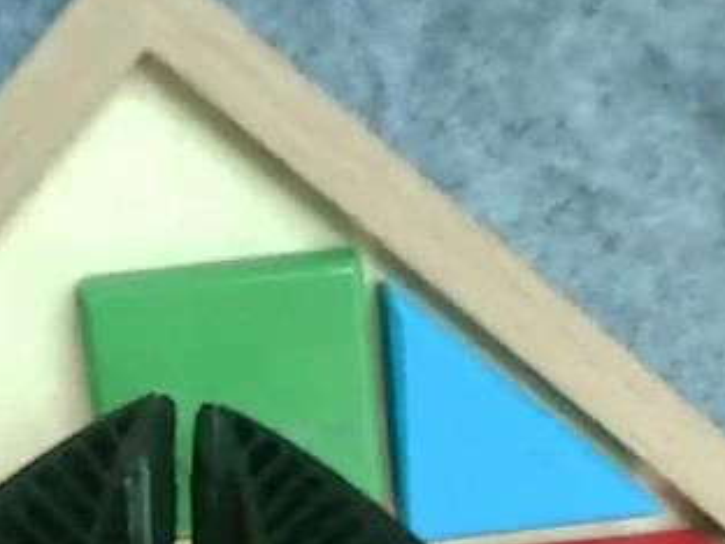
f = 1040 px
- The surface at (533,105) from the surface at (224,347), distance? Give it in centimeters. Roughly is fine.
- Around 5 cm.
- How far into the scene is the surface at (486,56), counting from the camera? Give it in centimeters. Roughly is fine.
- Estimated at 14 cm.
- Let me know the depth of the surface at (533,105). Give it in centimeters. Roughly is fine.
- 14 cm, roughly.
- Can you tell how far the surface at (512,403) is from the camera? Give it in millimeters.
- Maybe 137 mm.
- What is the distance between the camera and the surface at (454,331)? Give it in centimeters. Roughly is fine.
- It's 14 cm away.
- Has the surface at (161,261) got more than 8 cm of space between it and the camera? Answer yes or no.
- yes
